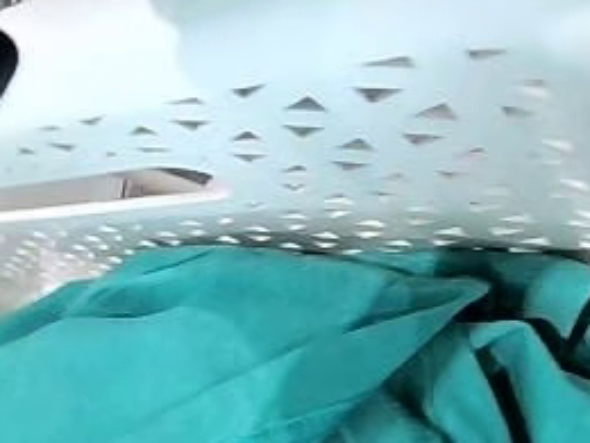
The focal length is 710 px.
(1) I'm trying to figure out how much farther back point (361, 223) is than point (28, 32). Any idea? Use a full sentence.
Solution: Behind point (28, 32), at a greater camera distance, sits point (361, 223), by 53 mm.
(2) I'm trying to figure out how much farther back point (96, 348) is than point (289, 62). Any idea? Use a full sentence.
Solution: Behind point (289, 62), at a greater camera distance, sits point (96, 348), by 116 mm.
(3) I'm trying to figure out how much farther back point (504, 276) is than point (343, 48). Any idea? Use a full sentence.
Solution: Behind point (343, 48), at a greater camera distance, sits point (504, 276), by 79 mm.
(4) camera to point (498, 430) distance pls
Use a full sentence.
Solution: Judging by eye, point (498, 430) is 153 mm from the camera.
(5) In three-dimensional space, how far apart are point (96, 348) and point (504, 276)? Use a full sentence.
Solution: In the real scene, point (96, 348) and point (504, 276) are separated by 117 mm, point to point.
